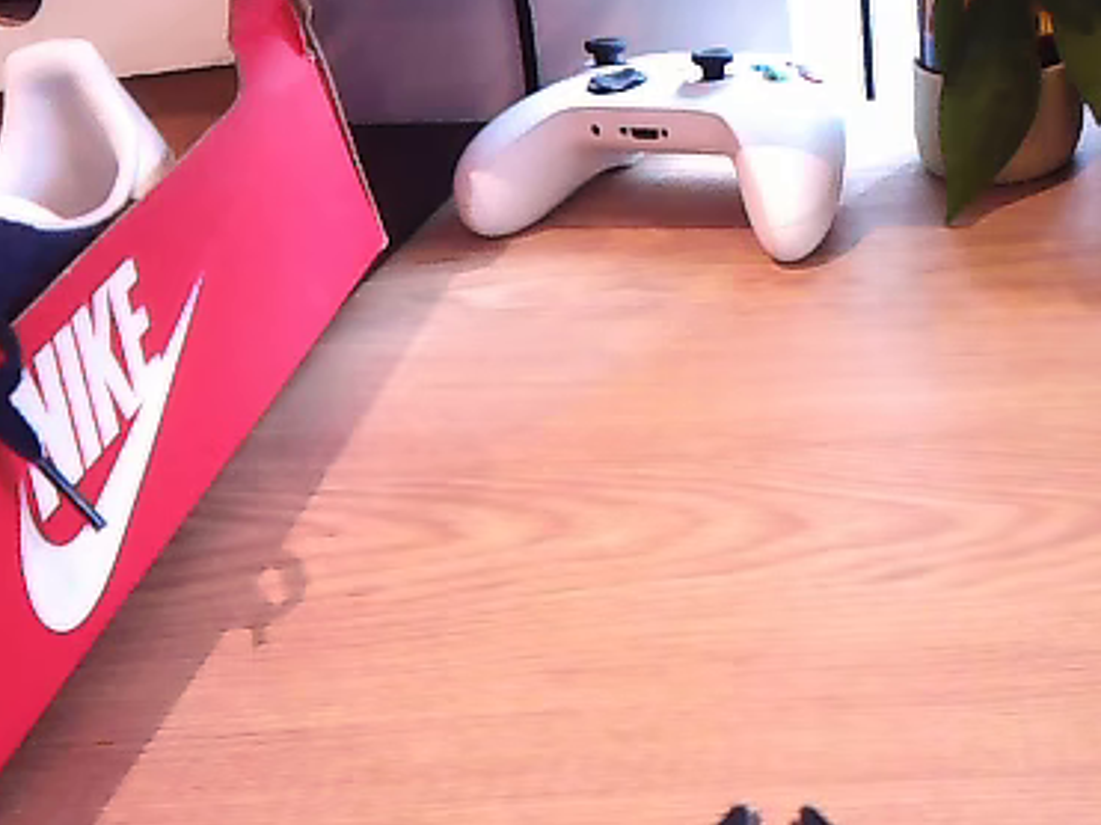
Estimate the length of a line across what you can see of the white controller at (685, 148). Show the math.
Real span ~ 14.3 cm
Endpoints: (482, 132), (840, 161)
Span in the image = sqrt((840 - 482)**2 + (161 - 132)**2) = 359 px
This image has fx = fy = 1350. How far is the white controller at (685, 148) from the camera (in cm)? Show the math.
Depth = focal length * real span / span in the image = 1350 * 14.3 / 359 = 53.8 cm
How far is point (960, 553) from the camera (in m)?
0.348
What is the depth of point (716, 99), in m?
0.499
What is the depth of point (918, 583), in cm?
34.1
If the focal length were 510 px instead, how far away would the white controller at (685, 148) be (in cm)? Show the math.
Depth = focal length * real span / span in the image = 510 * 14.3 / 359 = 20.3 cm
